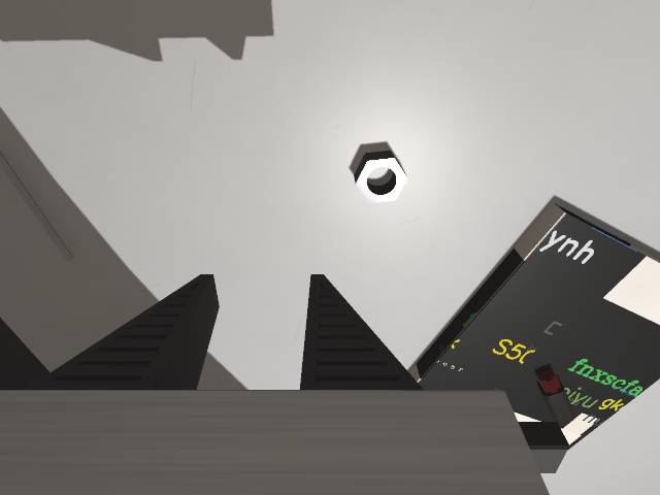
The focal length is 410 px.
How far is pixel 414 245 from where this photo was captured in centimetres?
27.1

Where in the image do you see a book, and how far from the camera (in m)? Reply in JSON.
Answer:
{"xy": [558, 325], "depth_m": 0.290}

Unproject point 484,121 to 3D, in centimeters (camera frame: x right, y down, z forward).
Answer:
(8.6, -7.0, 23.1)

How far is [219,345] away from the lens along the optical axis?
0.312 m

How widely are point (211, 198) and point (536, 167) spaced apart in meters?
0.195

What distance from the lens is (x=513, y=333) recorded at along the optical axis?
29.3cm

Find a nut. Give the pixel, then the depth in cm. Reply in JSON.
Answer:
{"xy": [383, 190], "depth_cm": 24.2}

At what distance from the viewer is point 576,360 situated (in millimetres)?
309

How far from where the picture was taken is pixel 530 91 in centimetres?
22.3

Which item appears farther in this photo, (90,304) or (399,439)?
(90,304)

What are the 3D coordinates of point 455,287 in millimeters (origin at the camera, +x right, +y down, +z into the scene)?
(88, 28, 290)

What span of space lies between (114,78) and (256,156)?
80mm

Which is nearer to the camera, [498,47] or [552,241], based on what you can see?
[498,47]

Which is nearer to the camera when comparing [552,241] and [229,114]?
[229,114]

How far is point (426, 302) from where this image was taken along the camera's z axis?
0.972 feet

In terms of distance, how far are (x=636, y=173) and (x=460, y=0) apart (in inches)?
5.96

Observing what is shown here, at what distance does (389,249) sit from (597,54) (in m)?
0.153

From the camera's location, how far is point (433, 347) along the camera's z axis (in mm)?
315

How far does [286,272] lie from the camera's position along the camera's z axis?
279mm

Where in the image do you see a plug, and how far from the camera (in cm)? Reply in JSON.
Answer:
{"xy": [555, 397], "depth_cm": 30.8}
